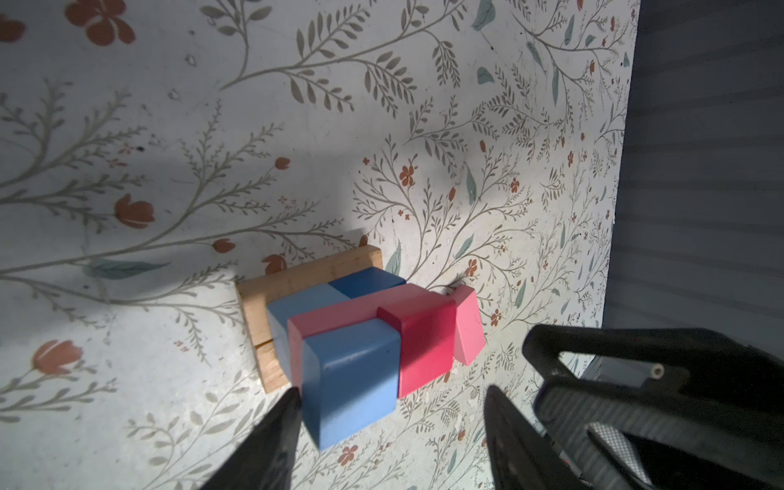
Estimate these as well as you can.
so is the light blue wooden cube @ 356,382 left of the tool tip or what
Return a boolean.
true
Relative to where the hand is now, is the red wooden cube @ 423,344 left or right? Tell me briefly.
To bring the tool in line with the red wooden cube @ 423,344, nudge it right.
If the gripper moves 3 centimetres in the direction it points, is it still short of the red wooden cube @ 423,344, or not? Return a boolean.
false
